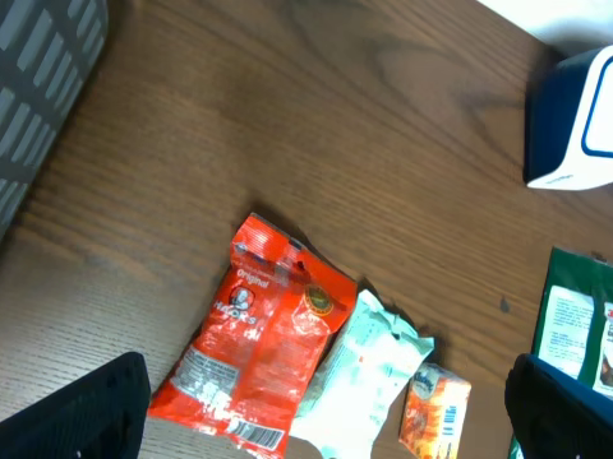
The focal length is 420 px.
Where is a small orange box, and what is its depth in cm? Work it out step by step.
Position in the image: (439, 389)
Opposite edges: (404, 406), (462, 418)
Apparent span = sqrt((462 - 404)**2 + (418 - 406)**2) = 59 px
Physical span ~ 5.1 cm
Depth = focal length * physical span / apparent span = 420 * 5.1 / 59 = 36.3 cm
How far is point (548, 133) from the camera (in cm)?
38.6
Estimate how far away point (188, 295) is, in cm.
32.1
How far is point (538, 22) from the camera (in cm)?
41.3
